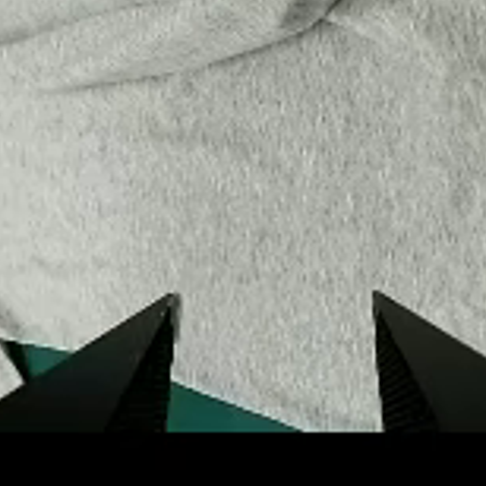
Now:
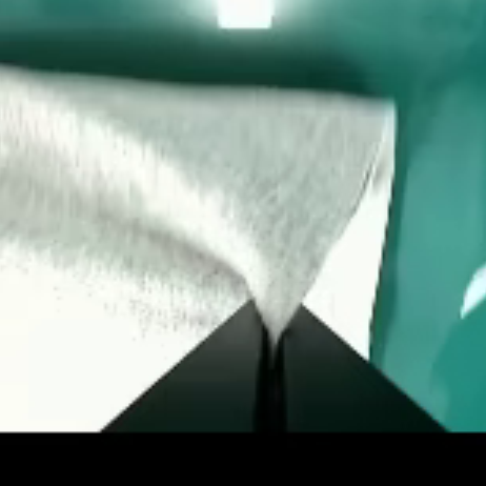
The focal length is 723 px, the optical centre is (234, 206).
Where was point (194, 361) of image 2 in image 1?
on the gripper
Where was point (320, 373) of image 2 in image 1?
on the gripper
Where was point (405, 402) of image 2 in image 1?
on the gripper
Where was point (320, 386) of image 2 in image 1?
on the gripper
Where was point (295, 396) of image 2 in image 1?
on the gripper
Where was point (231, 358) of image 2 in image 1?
on the gripper
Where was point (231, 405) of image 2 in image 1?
on the gripper
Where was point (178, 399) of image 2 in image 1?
on the gripper
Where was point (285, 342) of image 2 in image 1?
on the gripper
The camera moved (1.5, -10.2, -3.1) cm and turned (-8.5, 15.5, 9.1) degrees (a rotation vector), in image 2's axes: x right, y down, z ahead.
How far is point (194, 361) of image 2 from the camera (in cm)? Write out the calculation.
Match in image 1: it moves with the camera, so can't triangulate
Depth ≈ 12.7 cm
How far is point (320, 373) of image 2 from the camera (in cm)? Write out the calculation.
Match in image 1: it moves with the camera, so can't triangulate
Depth ≈ 12.1 cm
